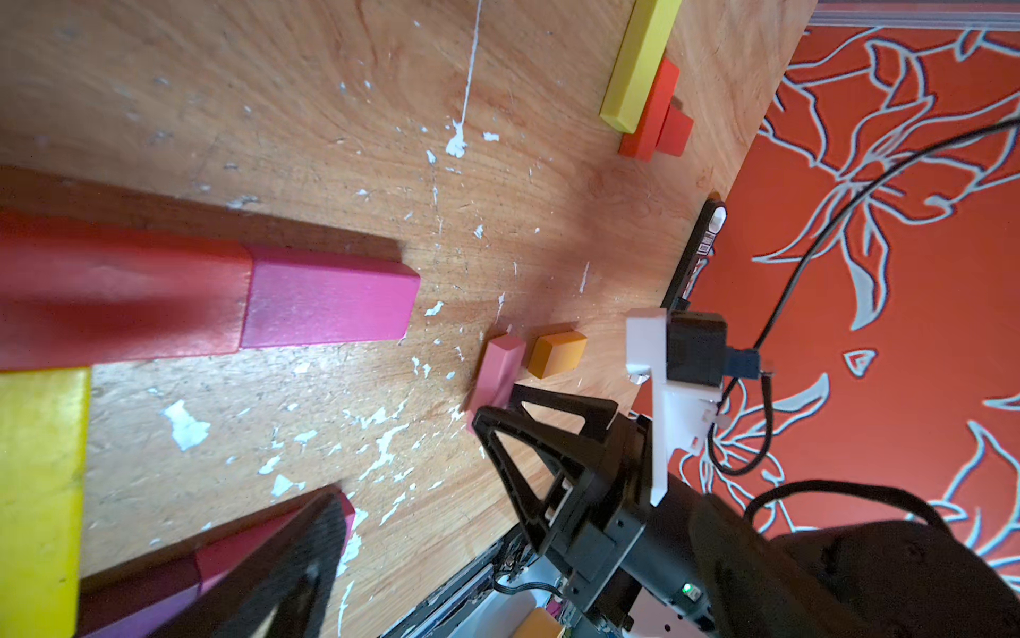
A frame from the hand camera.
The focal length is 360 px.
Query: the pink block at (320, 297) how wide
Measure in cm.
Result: 3.0 centimetres
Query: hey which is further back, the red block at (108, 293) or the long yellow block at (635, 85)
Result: the long yellow block
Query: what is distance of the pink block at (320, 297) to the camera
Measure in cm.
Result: 12.2 centimetres
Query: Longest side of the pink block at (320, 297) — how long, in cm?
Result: 5.7 centimetres
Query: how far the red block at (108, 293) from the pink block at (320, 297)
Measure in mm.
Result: 48 millimetres
